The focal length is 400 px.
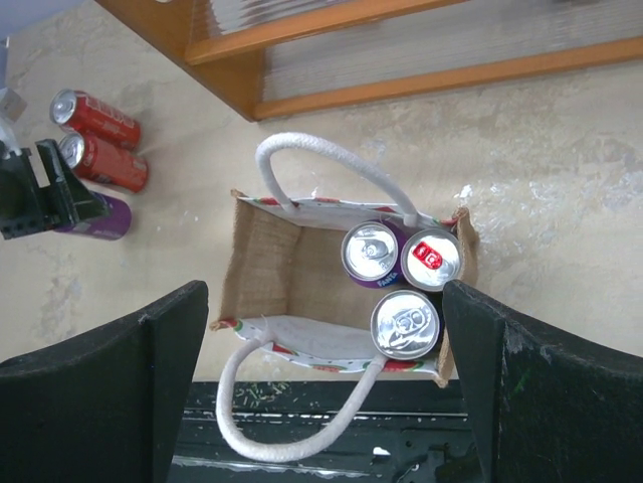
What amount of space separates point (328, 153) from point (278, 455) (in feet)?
0.591

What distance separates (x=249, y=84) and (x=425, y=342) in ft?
1.373

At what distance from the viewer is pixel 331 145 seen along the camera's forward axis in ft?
0.772

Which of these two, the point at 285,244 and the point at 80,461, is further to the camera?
the point at 285,244

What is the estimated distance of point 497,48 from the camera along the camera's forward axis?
0.456 metres

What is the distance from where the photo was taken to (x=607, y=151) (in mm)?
403

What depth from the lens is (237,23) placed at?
40.2 centimetres

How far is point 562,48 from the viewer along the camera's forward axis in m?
0.431

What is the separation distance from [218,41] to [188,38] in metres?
0.040

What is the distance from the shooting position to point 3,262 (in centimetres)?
72.5

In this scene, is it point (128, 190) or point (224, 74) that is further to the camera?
point (128, 190)

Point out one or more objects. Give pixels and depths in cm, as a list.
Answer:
- canvas bag (266, 264): 43.3 cm

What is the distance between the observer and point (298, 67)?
55.1cm

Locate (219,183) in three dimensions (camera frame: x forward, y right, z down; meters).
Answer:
(0.572, -0.158, -0.092)

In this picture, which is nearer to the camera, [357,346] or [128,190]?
[357,346]

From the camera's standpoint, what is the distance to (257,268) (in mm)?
416

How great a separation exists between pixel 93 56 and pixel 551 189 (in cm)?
78.4

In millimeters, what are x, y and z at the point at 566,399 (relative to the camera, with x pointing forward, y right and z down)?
(73, 44, 28)
